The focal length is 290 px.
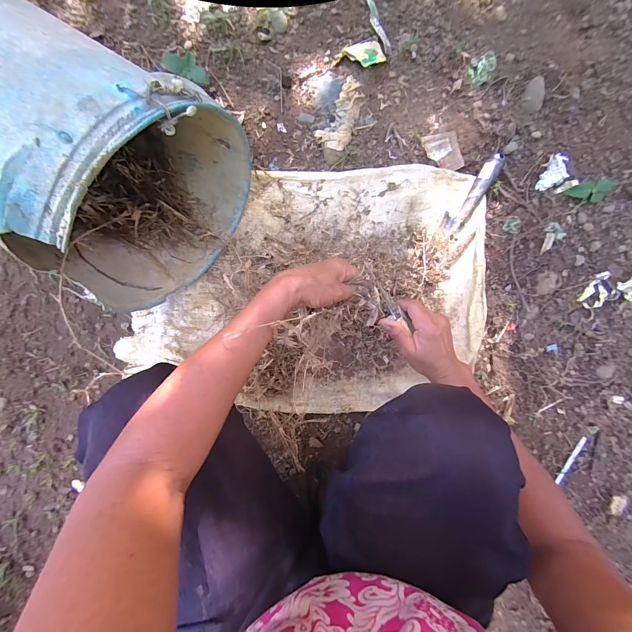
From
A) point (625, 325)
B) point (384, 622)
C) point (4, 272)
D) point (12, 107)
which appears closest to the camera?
point (384, 622)

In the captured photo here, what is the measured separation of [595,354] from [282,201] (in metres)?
0.690

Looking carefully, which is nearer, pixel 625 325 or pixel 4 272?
pixel 4 272

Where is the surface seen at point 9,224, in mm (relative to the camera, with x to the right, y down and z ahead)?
(-282, -84, 263)

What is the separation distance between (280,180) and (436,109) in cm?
33.6

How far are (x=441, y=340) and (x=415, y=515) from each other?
21.4 cm

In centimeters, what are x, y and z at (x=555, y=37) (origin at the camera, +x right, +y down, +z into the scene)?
(47.1, -54.6, 56.0)

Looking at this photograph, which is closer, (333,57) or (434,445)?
(434,445)

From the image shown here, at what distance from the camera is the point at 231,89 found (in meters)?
0.547

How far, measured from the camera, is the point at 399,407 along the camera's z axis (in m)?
0.264

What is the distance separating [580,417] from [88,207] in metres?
1.001

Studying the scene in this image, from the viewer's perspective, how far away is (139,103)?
10.55 inches

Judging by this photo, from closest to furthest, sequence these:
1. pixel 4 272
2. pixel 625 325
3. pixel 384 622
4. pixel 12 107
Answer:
pixel 384 622
pixel 12 107
pixel 4 272
pixel 625 325

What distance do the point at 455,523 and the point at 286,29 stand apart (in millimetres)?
798

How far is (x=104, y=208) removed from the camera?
1.588 ft

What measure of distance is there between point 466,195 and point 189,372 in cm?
56.6

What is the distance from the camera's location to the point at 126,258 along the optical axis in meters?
0.486

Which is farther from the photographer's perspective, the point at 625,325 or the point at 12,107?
the point at 625,325

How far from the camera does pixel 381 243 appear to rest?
0.535m

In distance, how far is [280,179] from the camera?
53.8cm

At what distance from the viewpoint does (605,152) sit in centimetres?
54.7

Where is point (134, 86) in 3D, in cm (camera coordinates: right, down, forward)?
(-17.2, -21.7, 27.0)

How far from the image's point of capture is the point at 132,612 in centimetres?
12.5
